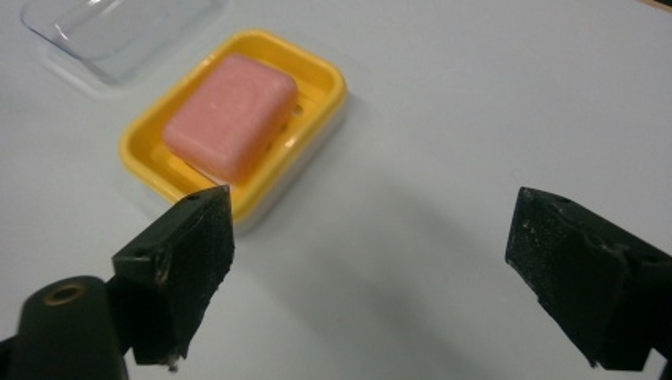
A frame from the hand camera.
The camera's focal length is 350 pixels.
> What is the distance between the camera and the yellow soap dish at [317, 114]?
Looks like 8.2 inches.
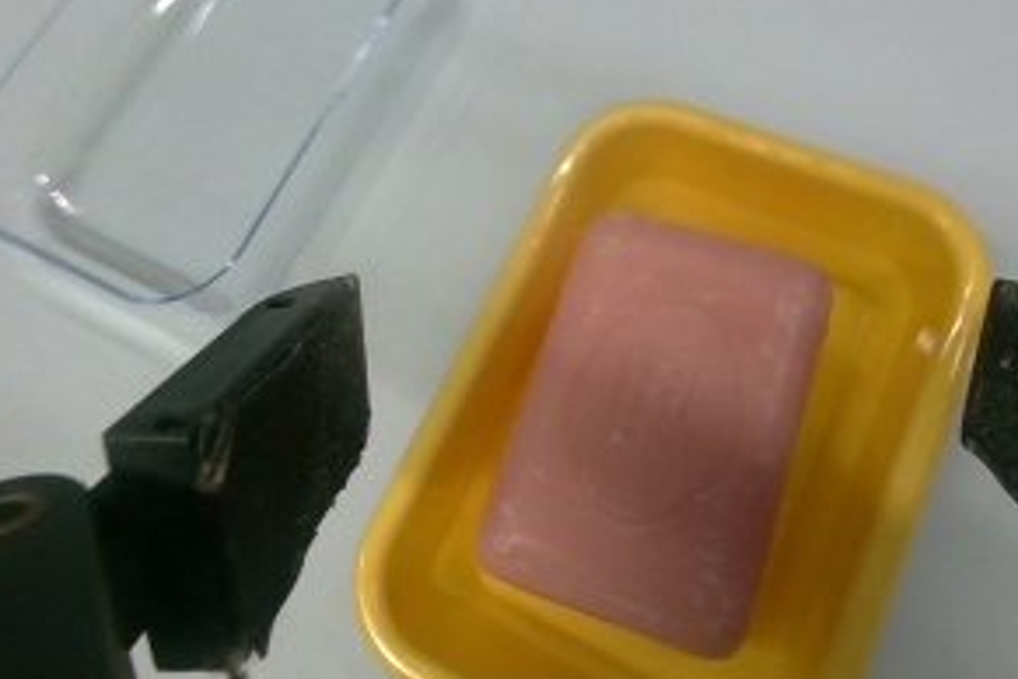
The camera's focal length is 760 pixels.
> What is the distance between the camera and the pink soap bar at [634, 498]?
Looks like 5.4 inches.
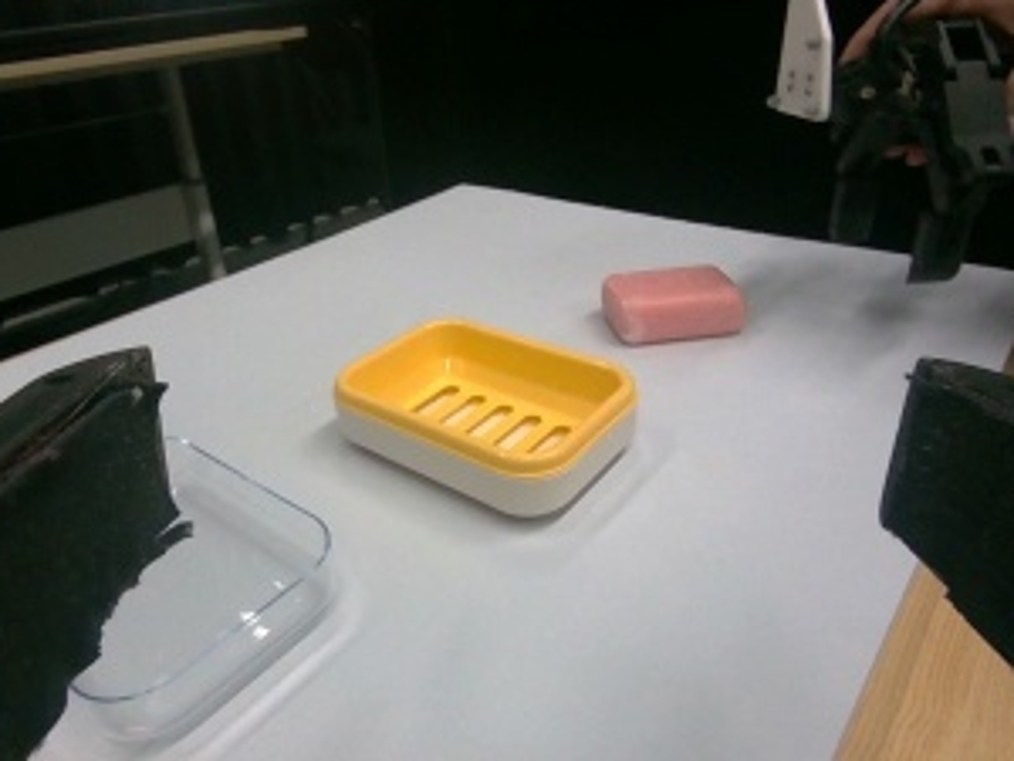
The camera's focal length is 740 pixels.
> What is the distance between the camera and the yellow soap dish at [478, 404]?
Looks like 15.0 inches.
